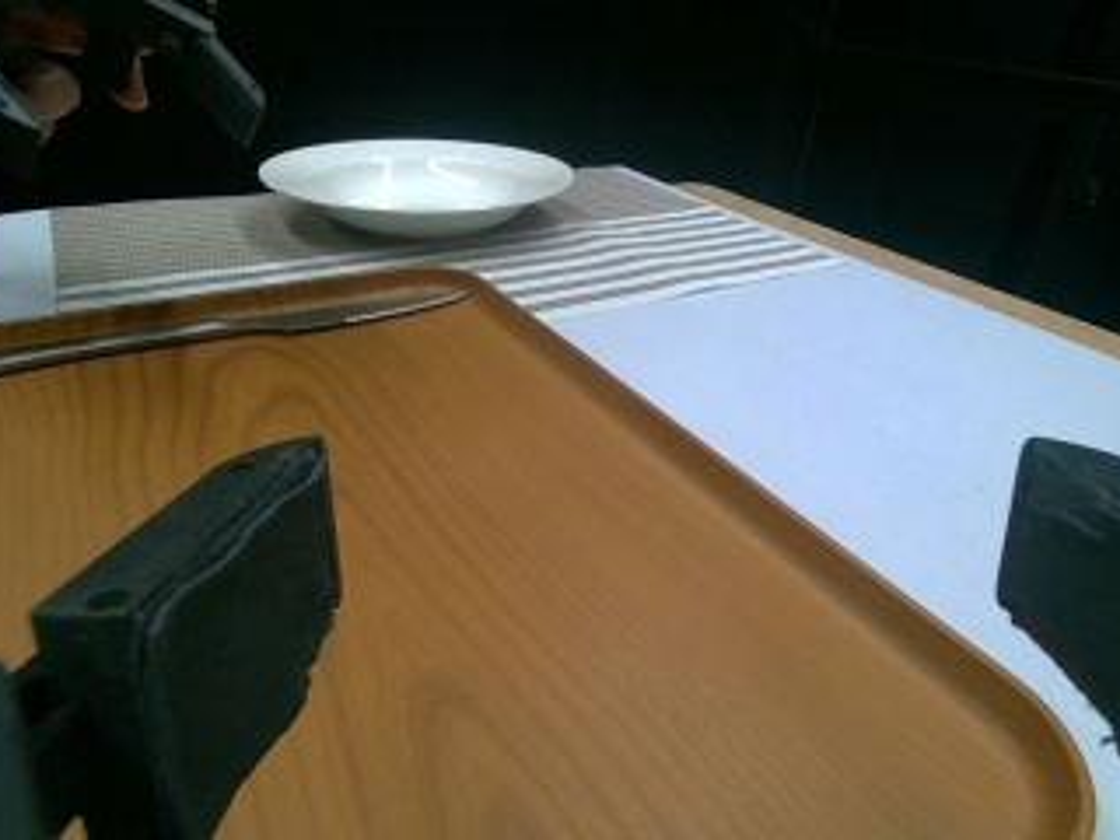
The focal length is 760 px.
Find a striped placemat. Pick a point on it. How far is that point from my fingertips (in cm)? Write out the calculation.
Where the fingertips would meet: at (664, 463), depth ≈ 11.2 cm
Striped placemat: at (624, 243), depth ≈ 53.1 cm
Forward = object depth - fingertip depth = 53.1 - 11.2 = 41.9 cm
Right of the fingertips ≈ 0.6 cm
Down from the fingertips ≈ -12.9 cm
Straight-line distance = √(forward² + right² + down²) = √(41.9² + 0.6² + (-12.9)²) = 43.8 cm
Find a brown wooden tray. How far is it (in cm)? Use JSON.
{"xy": [624, 666], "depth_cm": 20.1}
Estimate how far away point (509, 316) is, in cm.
38.6
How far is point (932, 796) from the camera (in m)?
0.173
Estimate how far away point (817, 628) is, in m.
0.218
